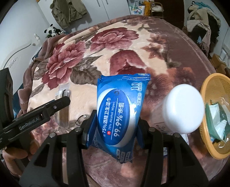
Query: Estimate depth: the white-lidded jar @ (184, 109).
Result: Around 118 millimeters.
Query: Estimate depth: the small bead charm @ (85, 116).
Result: Around 319 millimeters.
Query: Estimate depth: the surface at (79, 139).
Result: Around 68 millimeters.
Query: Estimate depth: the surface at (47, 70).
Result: Around 676 millimeters.
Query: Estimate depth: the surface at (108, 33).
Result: Around 658 millimeters.
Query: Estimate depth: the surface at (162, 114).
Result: Around 155 millimeters.
